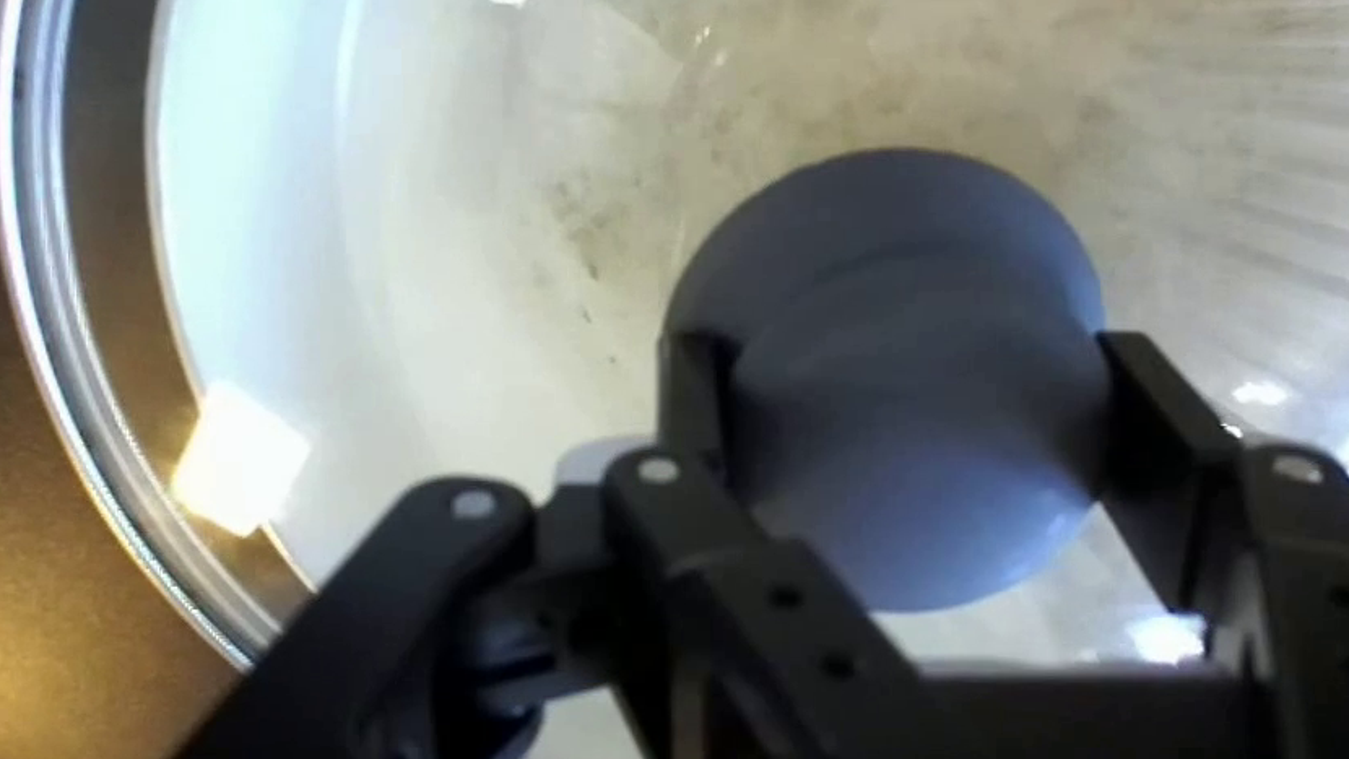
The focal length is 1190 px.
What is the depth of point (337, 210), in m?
0.27
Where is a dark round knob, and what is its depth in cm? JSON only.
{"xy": [912, 519], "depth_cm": 15.0}
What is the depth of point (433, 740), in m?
0.10
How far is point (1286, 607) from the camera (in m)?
0.10
